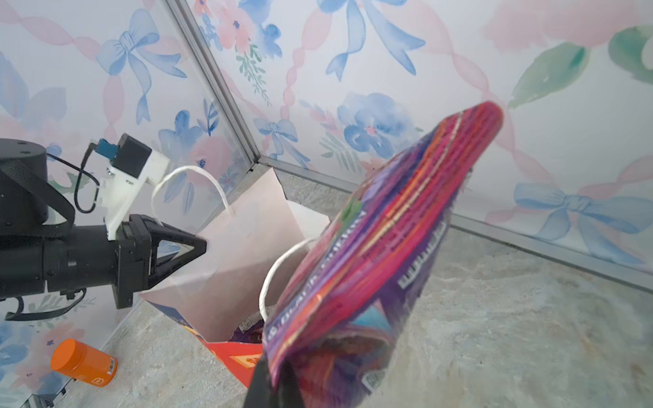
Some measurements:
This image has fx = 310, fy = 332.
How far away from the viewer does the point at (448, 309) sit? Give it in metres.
0.515
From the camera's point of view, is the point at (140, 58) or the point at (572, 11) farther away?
point at (140, 58)
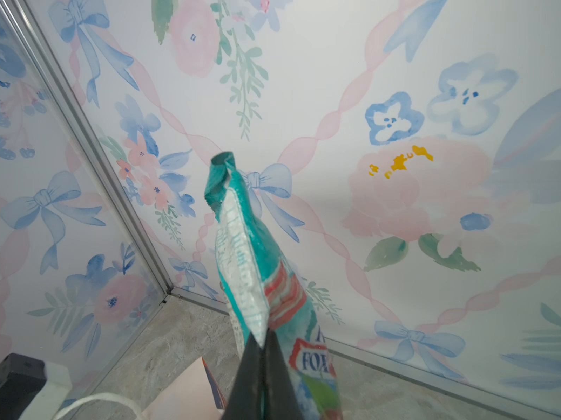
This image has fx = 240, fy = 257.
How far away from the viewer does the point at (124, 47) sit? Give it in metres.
0.380
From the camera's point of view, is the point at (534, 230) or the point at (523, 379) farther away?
point at (523, 379)
